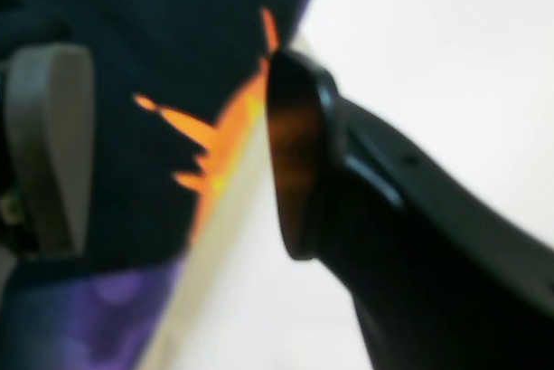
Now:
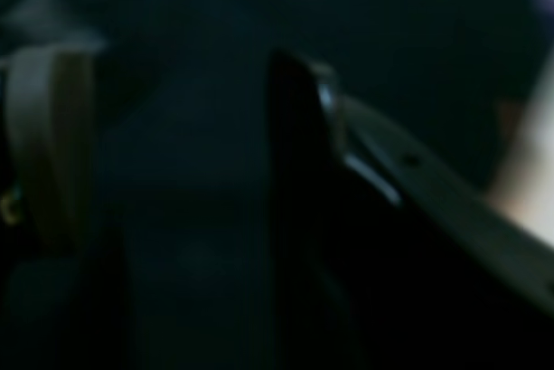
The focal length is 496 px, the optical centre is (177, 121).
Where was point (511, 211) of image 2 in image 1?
hidden
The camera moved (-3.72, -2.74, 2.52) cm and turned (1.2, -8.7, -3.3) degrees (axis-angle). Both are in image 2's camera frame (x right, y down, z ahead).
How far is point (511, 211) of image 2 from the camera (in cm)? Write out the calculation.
In image 1: hidden, so can't triangulate
Depth by eye ≈ 18.4 cm
